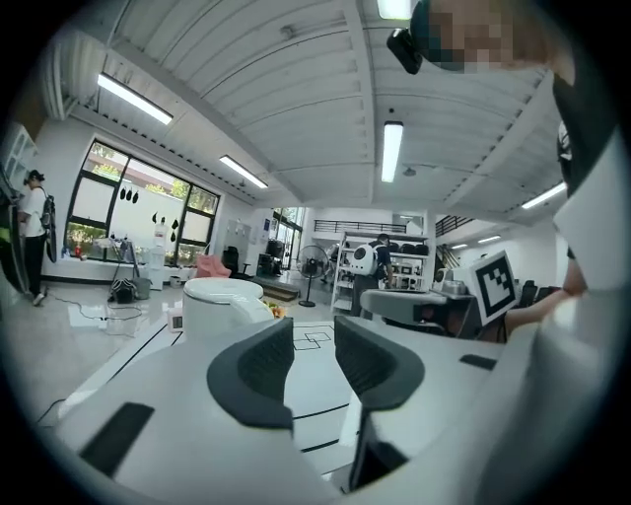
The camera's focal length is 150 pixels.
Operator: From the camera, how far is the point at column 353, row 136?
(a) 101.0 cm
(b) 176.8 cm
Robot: b
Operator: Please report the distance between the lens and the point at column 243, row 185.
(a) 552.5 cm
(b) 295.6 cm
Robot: b
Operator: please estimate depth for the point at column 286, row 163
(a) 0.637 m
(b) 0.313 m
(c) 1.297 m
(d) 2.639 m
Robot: d
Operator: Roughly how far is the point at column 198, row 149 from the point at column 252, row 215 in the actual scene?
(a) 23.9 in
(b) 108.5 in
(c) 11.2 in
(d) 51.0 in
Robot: b
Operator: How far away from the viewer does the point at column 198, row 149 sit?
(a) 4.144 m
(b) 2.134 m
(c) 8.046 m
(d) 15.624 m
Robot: b
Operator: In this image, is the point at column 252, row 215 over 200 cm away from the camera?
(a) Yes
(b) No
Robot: a
